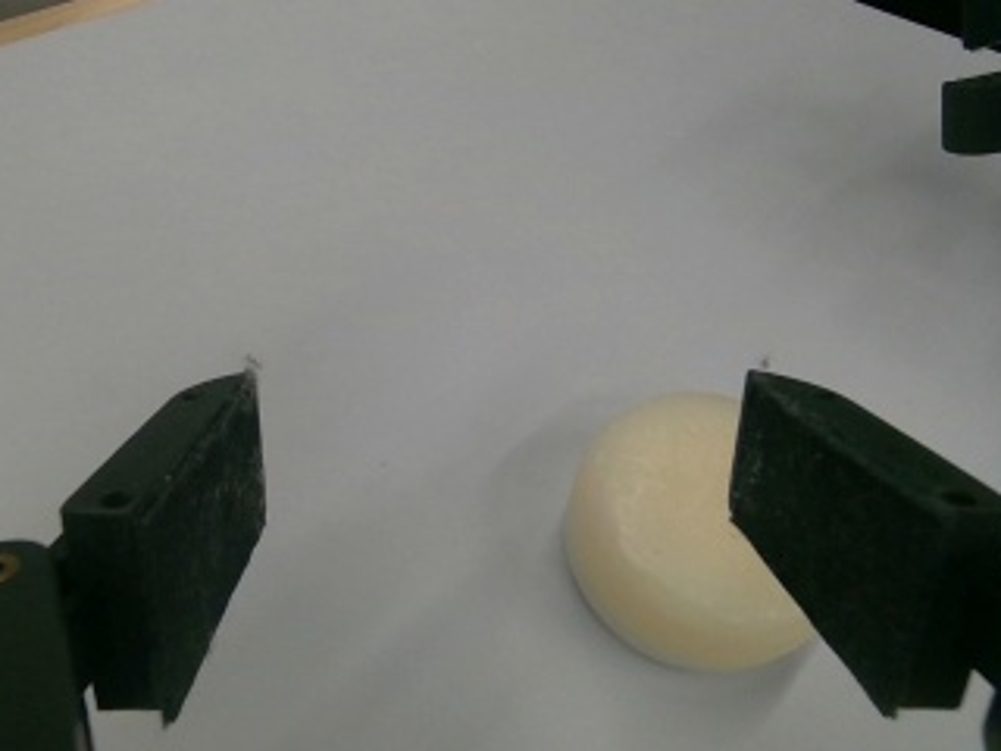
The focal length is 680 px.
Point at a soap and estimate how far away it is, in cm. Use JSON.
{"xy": [683, 592], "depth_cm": 14.6}
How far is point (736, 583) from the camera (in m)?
0.146
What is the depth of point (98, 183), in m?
0.275
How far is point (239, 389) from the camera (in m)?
0.094
